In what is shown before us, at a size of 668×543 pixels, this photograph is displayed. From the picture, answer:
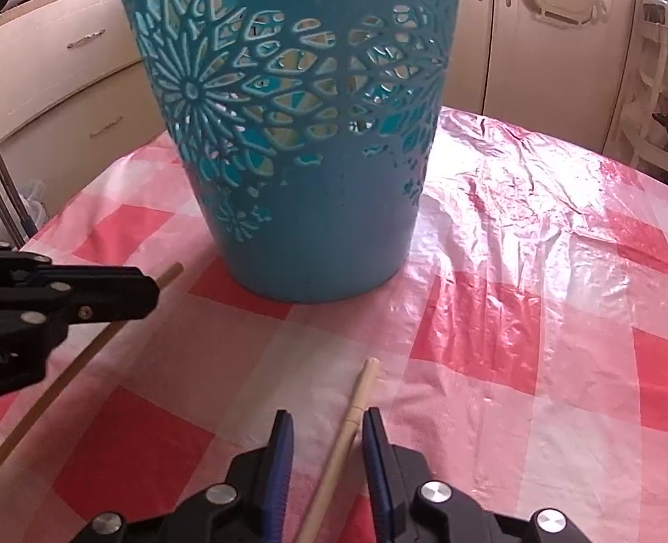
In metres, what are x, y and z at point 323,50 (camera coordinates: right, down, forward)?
(-0.003, -0.059, 0.088)

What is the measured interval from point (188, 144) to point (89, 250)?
0.464 ft

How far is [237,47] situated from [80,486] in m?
0.158

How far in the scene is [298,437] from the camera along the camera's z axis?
0.395 ft

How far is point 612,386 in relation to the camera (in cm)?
12.4

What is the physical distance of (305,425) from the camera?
0.124 m

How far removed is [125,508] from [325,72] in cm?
15.3

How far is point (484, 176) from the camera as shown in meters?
0.241

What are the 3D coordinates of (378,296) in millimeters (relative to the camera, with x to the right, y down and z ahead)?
(20, 11, 167)

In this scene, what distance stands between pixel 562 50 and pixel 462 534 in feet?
3.538

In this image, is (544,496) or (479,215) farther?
(479,215)

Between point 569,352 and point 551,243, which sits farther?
point 551,243

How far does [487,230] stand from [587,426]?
0.119 m

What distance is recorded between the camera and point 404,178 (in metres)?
0.135

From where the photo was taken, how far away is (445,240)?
194mm

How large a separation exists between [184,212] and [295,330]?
0.409ft

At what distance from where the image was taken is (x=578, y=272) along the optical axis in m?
0.174

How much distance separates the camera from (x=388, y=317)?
158 millimetres

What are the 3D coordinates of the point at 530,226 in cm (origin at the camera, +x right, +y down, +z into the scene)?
(11.5, -3.0, 20.2)

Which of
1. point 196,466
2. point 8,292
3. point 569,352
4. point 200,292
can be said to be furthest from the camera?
point 200,292

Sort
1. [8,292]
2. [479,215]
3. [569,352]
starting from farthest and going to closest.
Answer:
[479,215] > [569,352] > [8,292]

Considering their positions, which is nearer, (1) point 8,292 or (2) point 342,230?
(1) point 8,292

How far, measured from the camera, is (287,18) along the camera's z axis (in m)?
0.080
